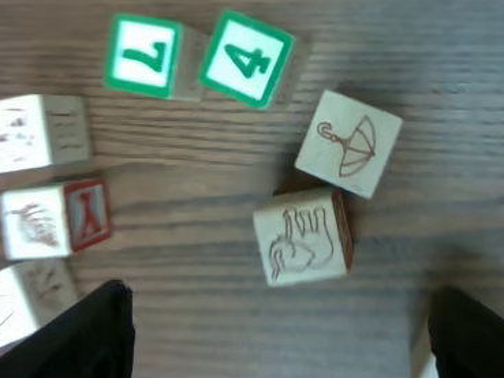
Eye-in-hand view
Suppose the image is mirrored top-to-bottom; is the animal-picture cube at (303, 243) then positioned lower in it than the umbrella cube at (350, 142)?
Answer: no
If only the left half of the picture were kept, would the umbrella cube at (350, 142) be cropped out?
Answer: yes
